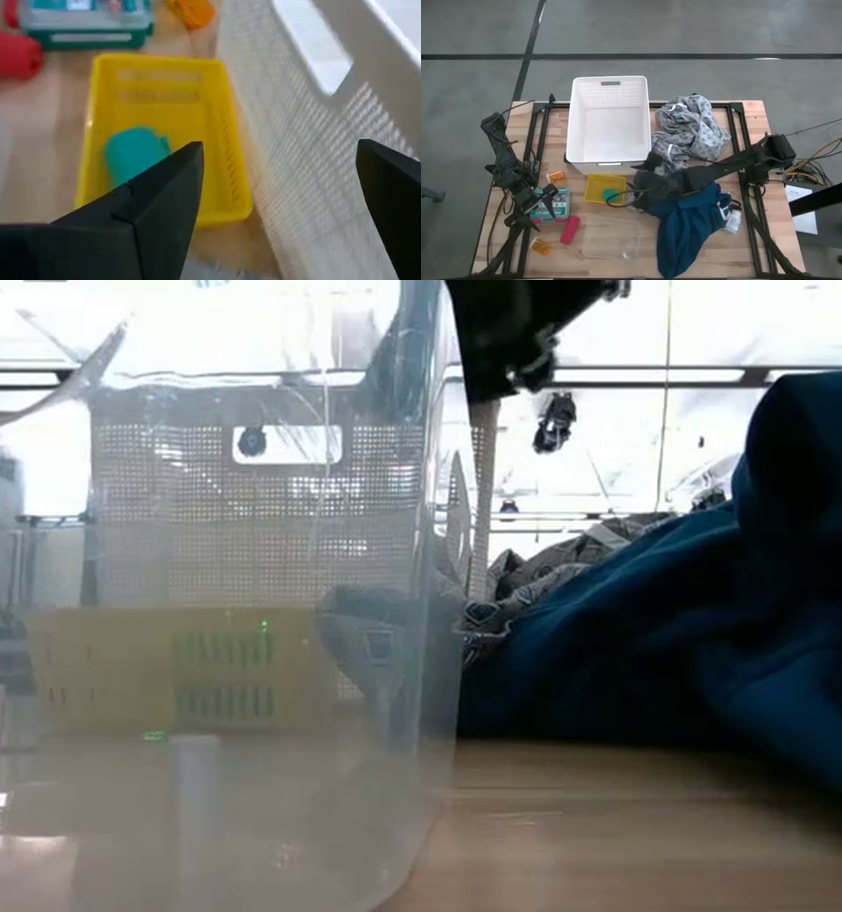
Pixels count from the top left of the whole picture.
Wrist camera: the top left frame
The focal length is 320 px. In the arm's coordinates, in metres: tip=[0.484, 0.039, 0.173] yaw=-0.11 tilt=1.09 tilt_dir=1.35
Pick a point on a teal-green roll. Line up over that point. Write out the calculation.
Teal-green roll: at (135, 154)
Where the gripper would land: (230, 263)
Gap right in the picture ≈ -0.075 m
Gap up in the picture ≈ 0.072 m
Picture right, in the arm's axes = (cos(yaw), sin(yaw)) = (cos(-0.11), sin(-0.11)) = (0.994, -0.110)
Picture up, in the arm's axes = (-sin(yaw), cos(yaw)) = (0.110, 0.994)
Move = gap right · picture right + gap up · picture up = -0.075 · (0.994, -0.110) + 0.072 · (0.110, 0.994) = (-0.067, 0.080) m
New position = tip + move = (0.484, 0.039) + (-0.067, 0.080) = (0.417, 0.119) m
Length of the move = √((-0.067)² + 0.080²) = 0.104 m
Already lined up (within 0.02 m)? 0.104 ≥ 0.02, so no
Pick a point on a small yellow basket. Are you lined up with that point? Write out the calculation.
Small yellow basket: at (205, 111)
Where the gripper would land: (230, 263)
Gap right in the picture ≈ -0.028 m
Gap up in the picture ≈ 0.153 m
Picture right, in the arm's axes = (cos(yaw), sin(yaw)) = (cos(-0.11), sin(-0.11)) = (0.994, -0.110)
Picture up, in the arm's axes = (-sin(yaw), cos(yaw)) = (0.110, 0.994)
Move = gap right · picture right + gap up · picture up = -0.028 · (0.994, -0.110) + 0.153 · (0.110, 0.994) = (-0.011, 0.155) m
New position = tip + move = (0.484, 0.039) + (-0.011, 0.155) = (0.473, 0.194) m
Length of the move = √((-0.011)² + 0.155²) = 0.155 m
Lined up (within 0.02 m)? 0.155 ≥ 0.02, so no
